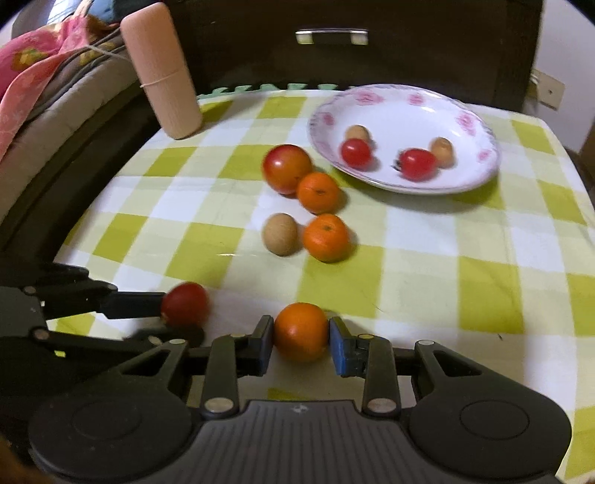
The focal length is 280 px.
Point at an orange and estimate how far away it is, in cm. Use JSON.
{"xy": [300, 330], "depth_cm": 13.2}
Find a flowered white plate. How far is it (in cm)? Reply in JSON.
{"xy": [401, 118], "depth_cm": 26.6}
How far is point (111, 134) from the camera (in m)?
0.310
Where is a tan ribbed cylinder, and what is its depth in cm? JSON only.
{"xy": [170, 88], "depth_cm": 25.5}
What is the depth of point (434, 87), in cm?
29.2
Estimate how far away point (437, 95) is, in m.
0.249
